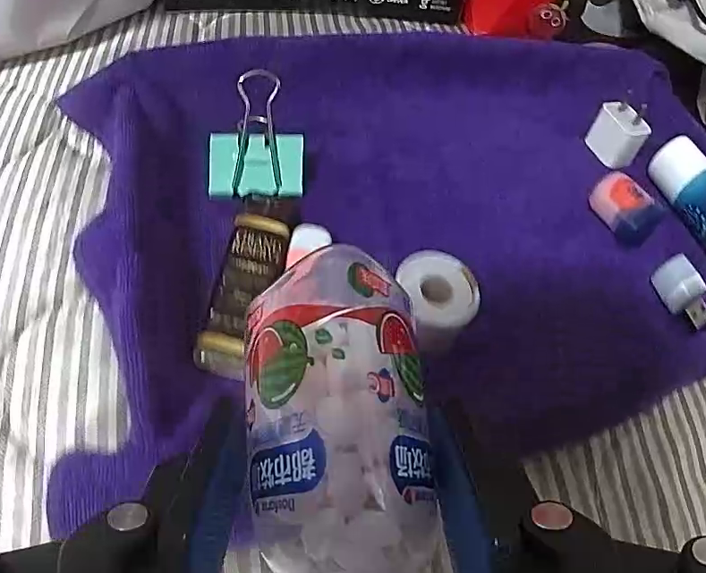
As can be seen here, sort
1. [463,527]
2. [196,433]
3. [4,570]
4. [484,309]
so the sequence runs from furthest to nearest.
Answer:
[484,309] > [196,433] > [463,527] > [4,570]

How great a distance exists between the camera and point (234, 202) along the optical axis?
0.232m

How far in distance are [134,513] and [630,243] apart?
258mm

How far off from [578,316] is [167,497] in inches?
7.76

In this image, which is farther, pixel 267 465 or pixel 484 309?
pixel 484 309

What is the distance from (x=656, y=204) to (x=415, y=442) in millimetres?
227

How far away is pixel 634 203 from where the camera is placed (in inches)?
9.84

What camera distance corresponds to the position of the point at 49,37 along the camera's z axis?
0.869 ft

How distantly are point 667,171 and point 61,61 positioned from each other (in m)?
0.364

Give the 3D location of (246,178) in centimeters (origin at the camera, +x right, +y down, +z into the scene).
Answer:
(-4.6, -4.7, 23.1)

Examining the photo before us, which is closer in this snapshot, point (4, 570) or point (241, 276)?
point (4, 570)

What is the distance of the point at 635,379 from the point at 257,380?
0.180 meters

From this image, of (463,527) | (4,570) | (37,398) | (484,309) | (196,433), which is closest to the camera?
(4,570)

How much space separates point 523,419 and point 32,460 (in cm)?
18.1

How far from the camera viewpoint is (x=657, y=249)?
26.1cm

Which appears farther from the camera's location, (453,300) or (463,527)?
(453,300)

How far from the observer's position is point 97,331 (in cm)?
19.5

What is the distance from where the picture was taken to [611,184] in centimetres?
25.6

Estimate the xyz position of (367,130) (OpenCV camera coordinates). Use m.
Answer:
(0.007, -0.079, 0.272)

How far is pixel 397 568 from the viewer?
0.083 metres

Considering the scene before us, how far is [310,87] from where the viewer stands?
268 mm

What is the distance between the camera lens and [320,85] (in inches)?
10.60

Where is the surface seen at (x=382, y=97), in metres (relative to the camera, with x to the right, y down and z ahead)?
(0.016, -0.101, 0.283)
